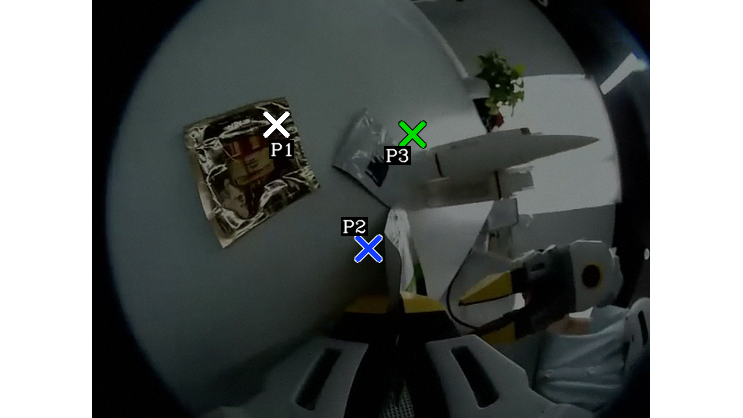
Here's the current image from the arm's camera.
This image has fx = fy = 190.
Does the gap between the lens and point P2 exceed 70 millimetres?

Yes

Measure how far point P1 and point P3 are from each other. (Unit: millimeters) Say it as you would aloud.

One hundred fifty-one millimetres

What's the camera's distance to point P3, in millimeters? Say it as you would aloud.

One hundred ninety-four millimetres

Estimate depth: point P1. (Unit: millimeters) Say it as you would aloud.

Seventy-eight millimetres

